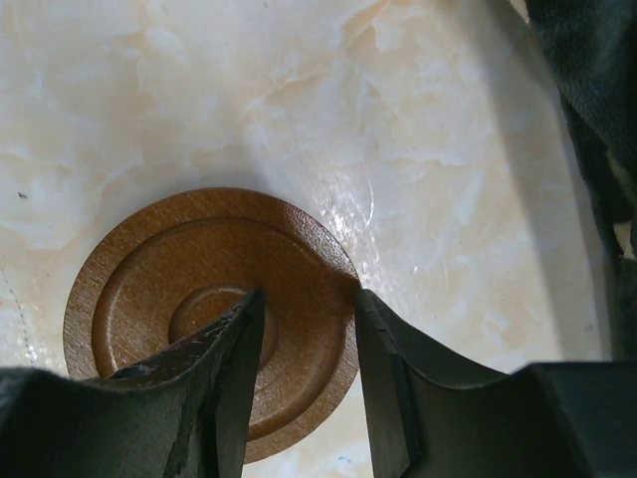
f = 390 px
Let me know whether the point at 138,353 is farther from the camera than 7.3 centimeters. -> Yep.
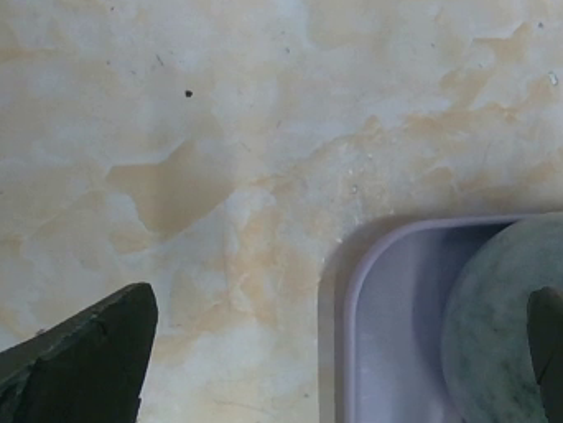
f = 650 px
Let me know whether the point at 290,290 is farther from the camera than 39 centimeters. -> Nope.
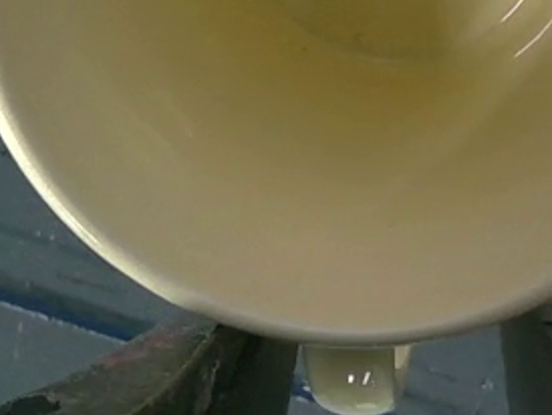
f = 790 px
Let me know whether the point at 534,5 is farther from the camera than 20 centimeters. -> Nope.
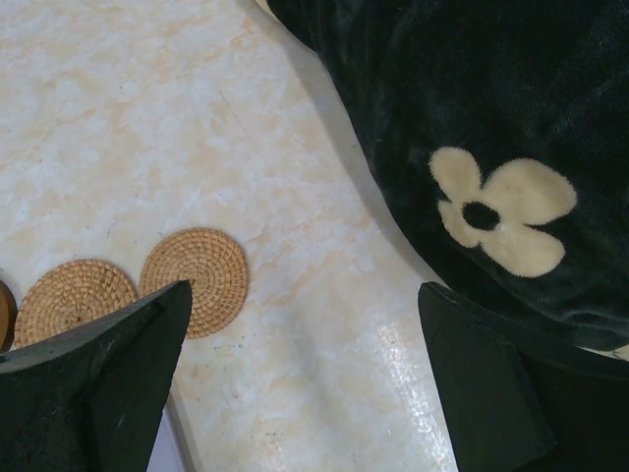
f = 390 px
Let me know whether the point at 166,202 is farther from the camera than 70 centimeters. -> Nope.
